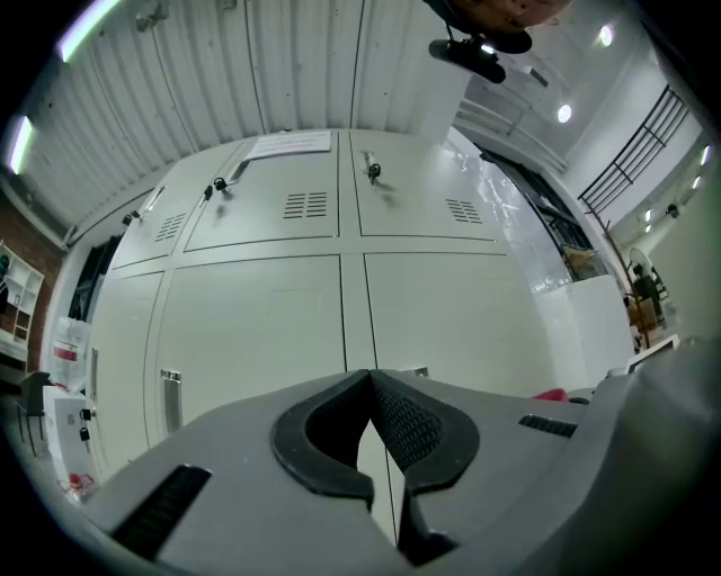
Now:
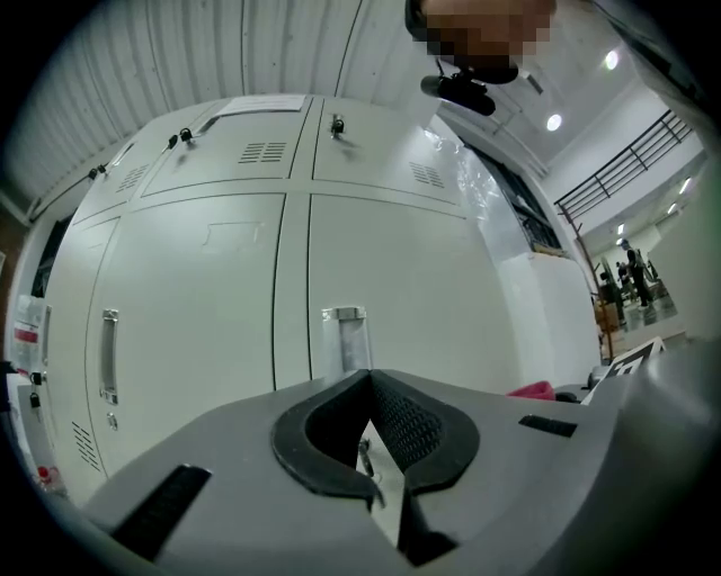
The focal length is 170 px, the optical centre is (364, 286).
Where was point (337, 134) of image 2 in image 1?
[375, 178]
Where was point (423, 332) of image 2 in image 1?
[475, 381]
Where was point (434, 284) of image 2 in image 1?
[484, 333]
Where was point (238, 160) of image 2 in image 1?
[282, 215]
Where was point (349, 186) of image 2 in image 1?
[397, 239]
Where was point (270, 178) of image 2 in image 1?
[320, 237]
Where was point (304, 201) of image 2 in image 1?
[359, 262]
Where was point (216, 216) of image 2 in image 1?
[274, 282]
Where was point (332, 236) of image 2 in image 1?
[391, 299]
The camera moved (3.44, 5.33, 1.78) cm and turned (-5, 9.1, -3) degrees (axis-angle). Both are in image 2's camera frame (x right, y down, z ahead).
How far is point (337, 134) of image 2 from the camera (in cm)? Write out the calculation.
Match in image 1: (375, 178)
Lens distortion: too large to triangulate
Depth ~ 24.4 cm
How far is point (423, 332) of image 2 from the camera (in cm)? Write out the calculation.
Match in image 1: (475, 381)
Lens distortion: too large to triangulate
Depth ~ 17.2 cm
